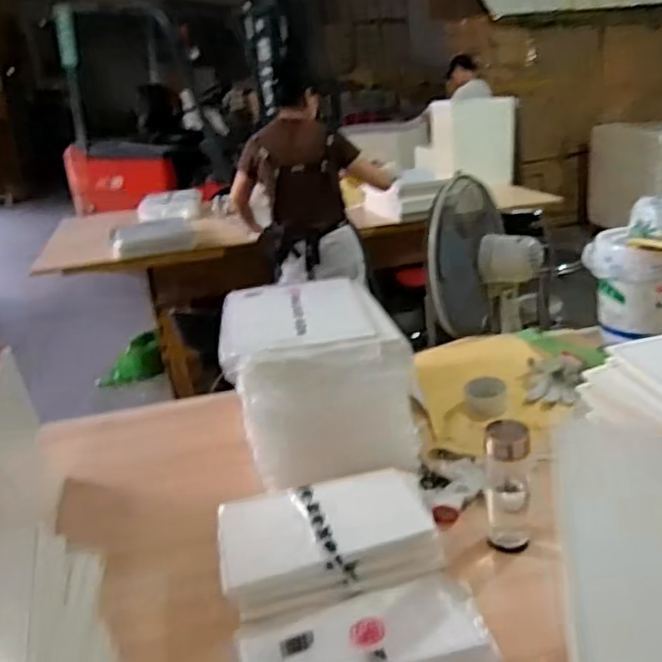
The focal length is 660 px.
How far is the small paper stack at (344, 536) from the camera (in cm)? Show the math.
Endpoints: (220, 567), (432, 515)
Real size ≈ 32.8 cm
Size in pixels = √((432 − 220)² + (567 − 515)²) = 218 px
Distance from the camera = focal length × real size ÷ size in pixels = 660 × 32.8 ÷ 218 = 99.3 cm
